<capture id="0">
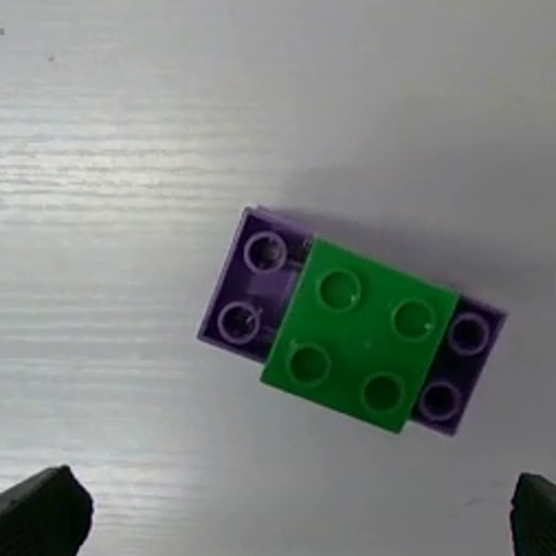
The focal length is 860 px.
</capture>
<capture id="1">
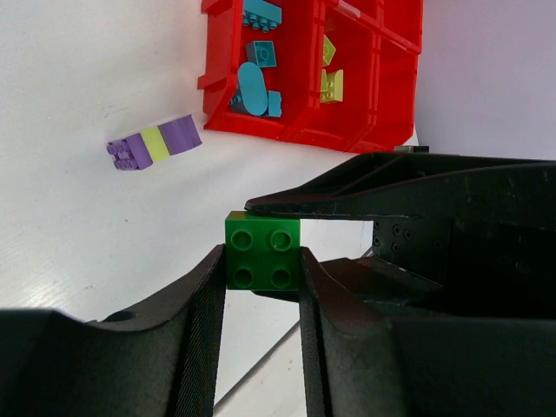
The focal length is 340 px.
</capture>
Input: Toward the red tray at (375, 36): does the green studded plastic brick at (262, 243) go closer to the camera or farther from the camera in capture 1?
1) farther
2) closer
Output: 1
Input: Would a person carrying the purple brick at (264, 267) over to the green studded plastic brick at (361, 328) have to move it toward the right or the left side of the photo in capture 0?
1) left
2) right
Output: 2
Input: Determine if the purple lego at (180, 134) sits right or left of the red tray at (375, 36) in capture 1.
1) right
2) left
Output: 2
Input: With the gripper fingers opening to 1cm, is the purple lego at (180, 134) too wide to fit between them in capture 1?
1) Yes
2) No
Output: 1
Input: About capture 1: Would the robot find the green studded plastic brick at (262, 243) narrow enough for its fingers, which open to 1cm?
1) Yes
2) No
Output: 2
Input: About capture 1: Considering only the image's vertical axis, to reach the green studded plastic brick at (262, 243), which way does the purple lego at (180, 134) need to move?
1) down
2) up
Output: 1
